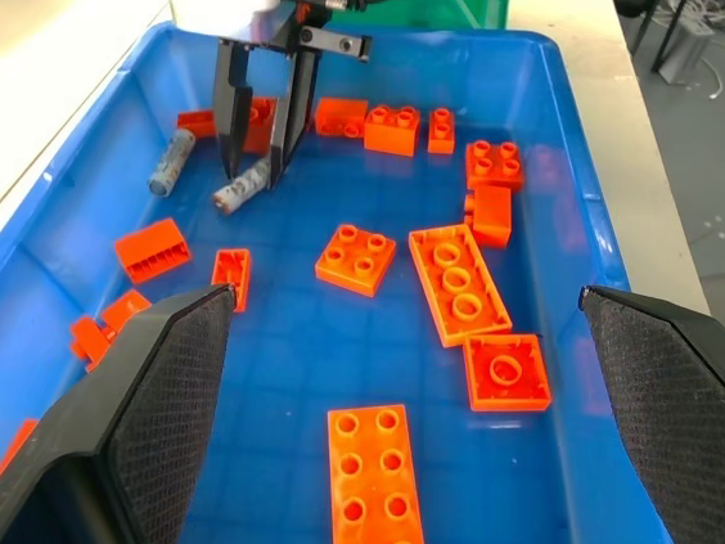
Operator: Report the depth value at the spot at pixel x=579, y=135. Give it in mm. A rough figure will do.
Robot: 216 millimetres
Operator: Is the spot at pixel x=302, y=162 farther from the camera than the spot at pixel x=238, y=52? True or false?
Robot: True
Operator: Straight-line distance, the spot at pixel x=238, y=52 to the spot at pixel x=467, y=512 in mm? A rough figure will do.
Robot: 234 millimetres
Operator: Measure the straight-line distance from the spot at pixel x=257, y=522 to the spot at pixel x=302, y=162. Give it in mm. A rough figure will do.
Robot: 192 millimetres
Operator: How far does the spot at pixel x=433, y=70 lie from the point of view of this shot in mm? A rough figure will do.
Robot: 297 millimetres
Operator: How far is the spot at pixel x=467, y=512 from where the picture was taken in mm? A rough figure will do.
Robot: 184 millimetres
